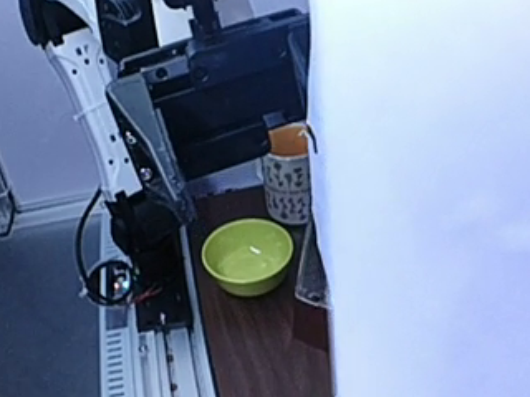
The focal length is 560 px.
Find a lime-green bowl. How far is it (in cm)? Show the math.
Location: (247, 252)
Edge pixels: (202, 258), (290, 258)
Apparent size = 290 - 202 = 88 px
Real size: about 11.1 cm
Distance = focal length * real size / apparent size = 560 * 11.1 / 88 = 70.6 cm
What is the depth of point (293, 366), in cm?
58.3
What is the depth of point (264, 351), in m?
0.601
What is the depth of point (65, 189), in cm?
82.8
